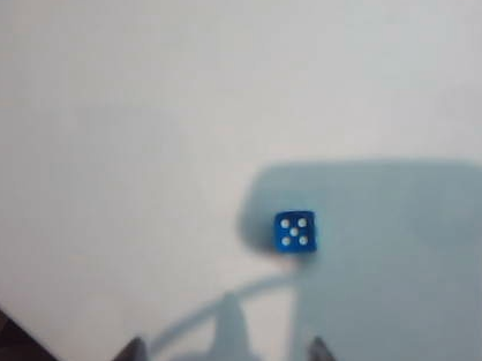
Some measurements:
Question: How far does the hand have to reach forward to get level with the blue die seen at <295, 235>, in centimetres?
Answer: 4.8 cm from the fingertips.

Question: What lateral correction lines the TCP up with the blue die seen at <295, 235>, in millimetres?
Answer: From here, 13 mm to the right.

